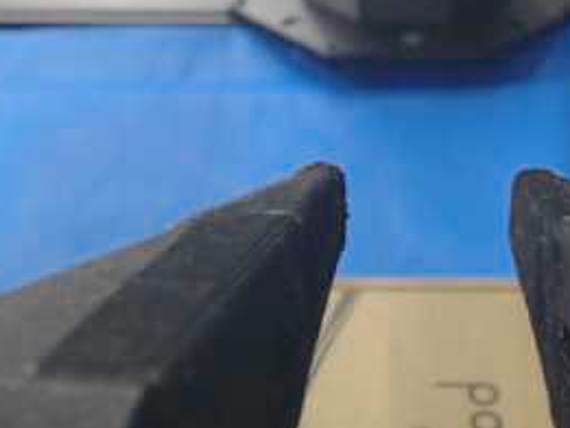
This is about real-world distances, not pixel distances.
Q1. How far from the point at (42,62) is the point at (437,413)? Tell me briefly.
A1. About 25.3cm apart.

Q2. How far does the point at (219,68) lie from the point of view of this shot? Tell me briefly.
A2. Its depth is about 56.1cm.

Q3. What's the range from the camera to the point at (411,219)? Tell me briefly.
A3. Approximately 47.0cm.

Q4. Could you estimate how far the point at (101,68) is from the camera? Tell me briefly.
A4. About 56.6cm.

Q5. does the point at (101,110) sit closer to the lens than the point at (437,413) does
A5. no

